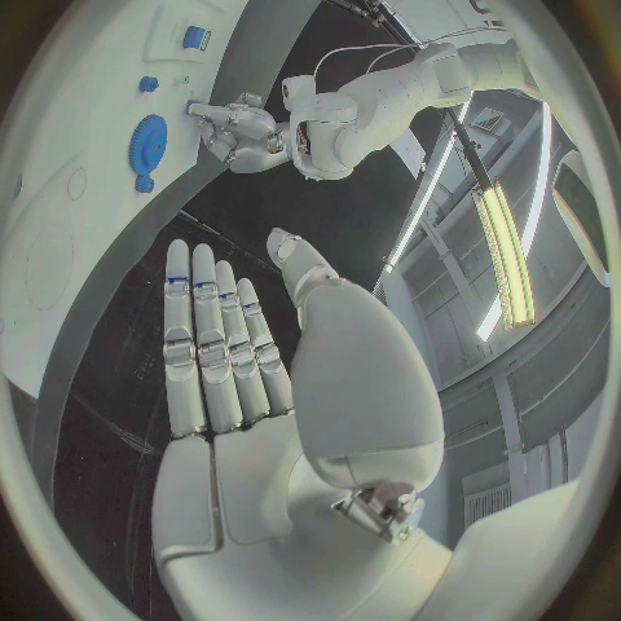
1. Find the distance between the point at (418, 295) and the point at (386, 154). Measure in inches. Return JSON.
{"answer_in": 85.3}
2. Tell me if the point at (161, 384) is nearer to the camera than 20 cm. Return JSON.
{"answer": false}
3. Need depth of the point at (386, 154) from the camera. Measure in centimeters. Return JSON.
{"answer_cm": 85.9}
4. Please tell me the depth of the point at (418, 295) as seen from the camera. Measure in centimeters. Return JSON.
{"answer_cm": 246.9}
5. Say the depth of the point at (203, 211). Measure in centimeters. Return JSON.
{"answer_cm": 79.1}
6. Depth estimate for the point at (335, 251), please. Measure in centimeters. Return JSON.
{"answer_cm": 102.6}
